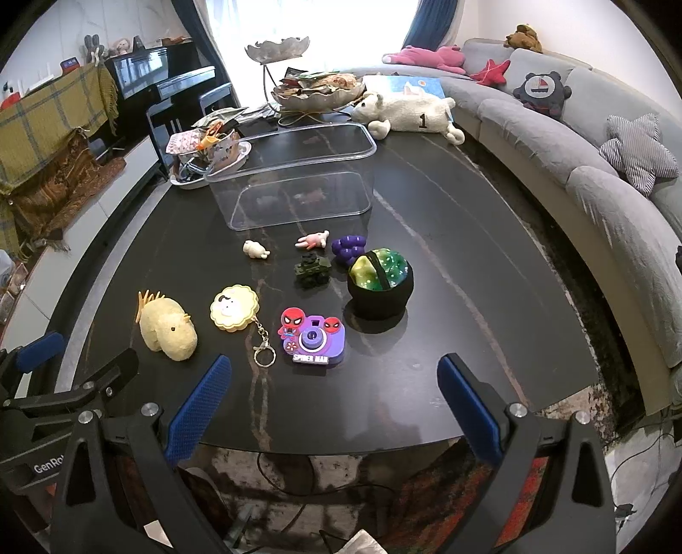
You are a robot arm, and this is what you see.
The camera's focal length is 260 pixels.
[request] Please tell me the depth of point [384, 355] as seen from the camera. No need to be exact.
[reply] 23 cm
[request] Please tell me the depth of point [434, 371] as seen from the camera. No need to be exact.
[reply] 22 cm
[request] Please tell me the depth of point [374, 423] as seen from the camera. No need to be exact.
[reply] 19 cm
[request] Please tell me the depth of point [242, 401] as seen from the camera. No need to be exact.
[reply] 21 cm
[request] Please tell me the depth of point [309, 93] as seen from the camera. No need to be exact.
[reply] 57 cm
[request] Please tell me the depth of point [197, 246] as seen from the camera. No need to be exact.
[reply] 36 cm
